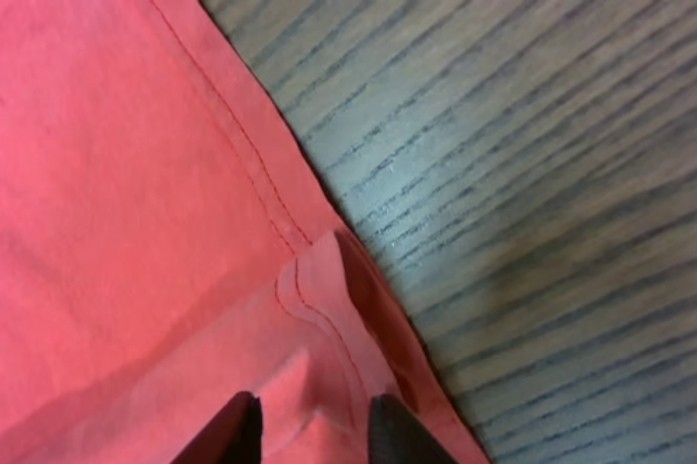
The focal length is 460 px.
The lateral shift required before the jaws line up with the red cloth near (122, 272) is 3 inches left.
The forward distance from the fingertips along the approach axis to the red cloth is 3 inches.
